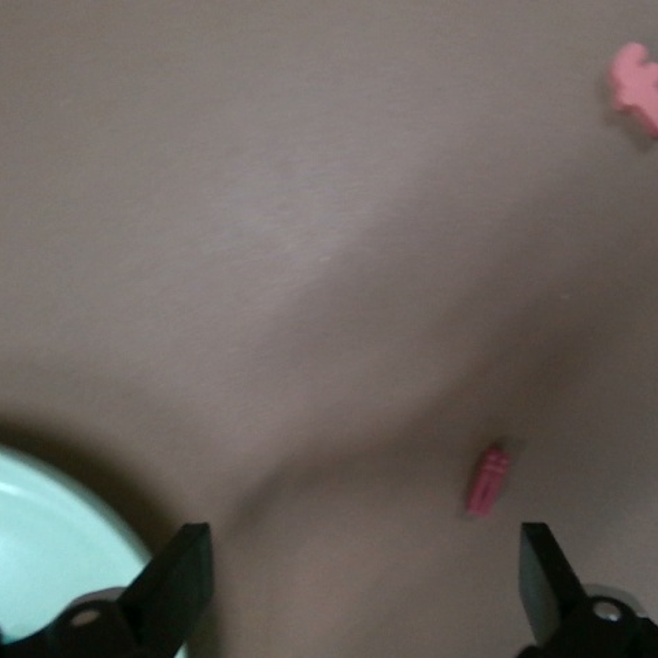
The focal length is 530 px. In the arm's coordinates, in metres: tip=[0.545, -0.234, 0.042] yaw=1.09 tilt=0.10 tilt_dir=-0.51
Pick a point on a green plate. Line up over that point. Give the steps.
Green plate: at (41, 544)
Spot straight below the gripper: (374, 467)
Gap right in the picture ≈ -0.131 m
Gap up in the picture ≈ -0.026 m
Picture right, in the arm's axes = (cos(yaw), sin(yaw)) = (cos(1.09), sin(1.09)) = (0.462, 0.887)
Picture up, in the arm's axes = (-sin(yaw), cos(yaw)) = (-0.887, 0.462)
Move = gap right × picture right + gap up × picture up = -0.131 × (0.462, 0.887) + (-0.026) × (-0.887, 0.462) = (-0.037, -0.128) m
Goal = tip + move = (0.545, -0.234) + (-0.037, -0.128) = (0.508, -0.362) m
Distance to move = √((-0.037)² + (-0.128)²) = 0.133 m
Lined up before the move (within 0.02 m)? 0.133 ≥ 0.02, so no
